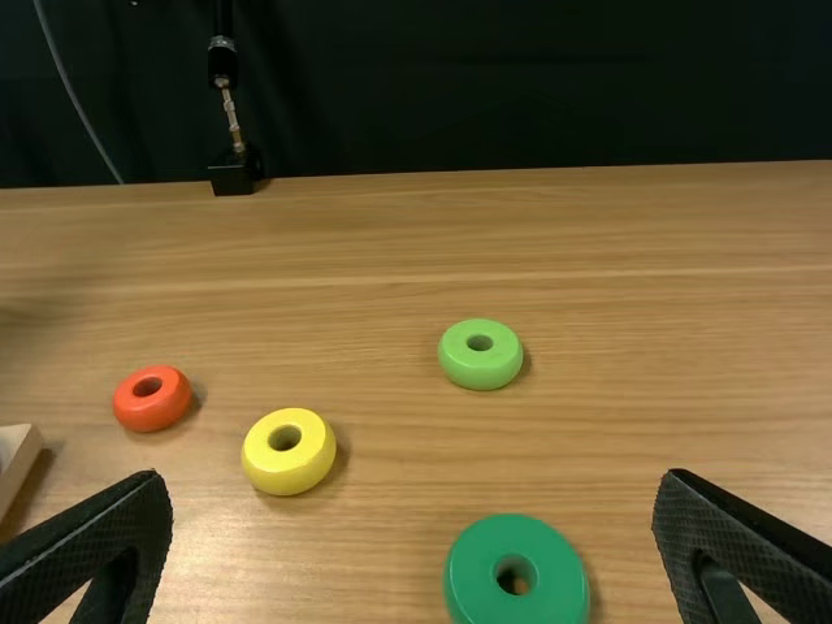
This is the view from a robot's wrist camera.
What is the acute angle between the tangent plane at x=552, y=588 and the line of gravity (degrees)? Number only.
88
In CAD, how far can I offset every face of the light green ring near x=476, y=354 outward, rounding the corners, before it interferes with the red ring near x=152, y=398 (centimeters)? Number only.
15.1
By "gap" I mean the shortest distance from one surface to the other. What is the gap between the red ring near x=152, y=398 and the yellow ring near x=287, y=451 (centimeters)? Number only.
5.9
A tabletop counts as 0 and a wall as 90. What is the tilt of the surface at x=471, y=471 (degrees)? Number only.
0
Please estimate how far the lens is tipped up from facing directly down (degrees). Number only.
53
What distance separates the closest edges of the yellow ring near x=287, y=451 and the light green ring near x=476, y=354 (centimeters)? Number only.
8.0
